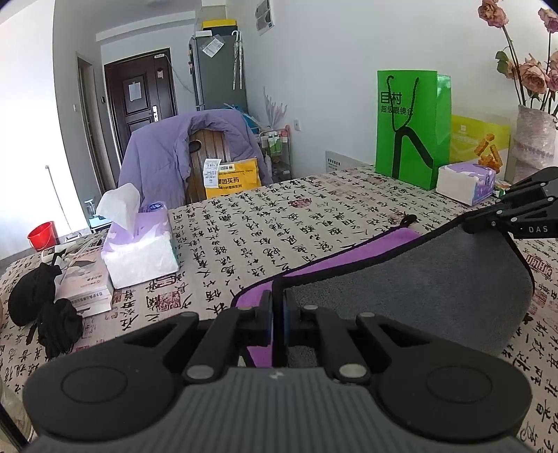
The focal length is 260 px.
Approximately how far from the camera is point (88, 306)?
0.268 m

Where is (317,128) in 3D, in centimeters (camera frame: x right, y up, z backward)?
(26.1, 68.0, -161.0)

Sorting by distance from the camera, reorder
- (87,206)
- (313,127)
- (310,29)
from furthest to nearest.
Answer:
1. (87,206)
2. (313,127)
3. (310,29)

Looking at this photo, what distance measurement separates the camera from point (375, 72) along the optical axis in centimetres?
96.6

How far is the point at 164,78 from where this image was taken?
363.4 cm

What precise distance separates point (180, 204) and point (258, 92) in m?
1.994

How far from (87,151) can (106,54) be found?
7.177 ft

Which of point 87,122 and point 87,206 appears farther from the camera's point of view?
point 87,122

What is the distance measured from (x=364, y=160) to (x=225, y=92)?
2.115 metres

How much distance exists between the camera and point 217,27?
225.1 centimetres

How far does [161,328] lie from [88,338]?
0.261m

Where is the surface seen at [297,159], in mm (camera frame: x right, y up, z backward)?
(158, 583, -2022)

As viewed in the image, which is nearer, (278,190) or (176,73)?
(278,190)

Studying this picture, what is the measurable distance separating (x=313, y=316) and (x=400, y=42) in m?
1.138

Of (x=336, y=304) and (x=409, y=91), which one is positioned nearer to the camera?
(x=336, y=304)

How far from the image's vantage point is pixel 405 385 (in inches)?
1.91

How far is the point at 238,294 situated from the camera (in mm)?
290

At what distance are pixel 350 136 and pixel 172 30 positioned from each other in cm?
410.4

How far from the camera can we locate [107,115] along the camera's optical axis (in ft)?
11.106

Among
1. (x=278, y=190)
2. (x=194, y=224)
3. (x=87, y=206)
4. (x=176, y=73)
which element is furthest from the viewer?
(x=176, y=73)

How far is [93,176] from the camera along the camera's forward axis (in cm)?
258.3

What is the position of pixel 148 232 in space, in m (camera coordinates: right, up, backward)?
(-0.167, -0.001, -0.310)

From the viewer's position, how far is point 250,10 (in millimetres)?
1895
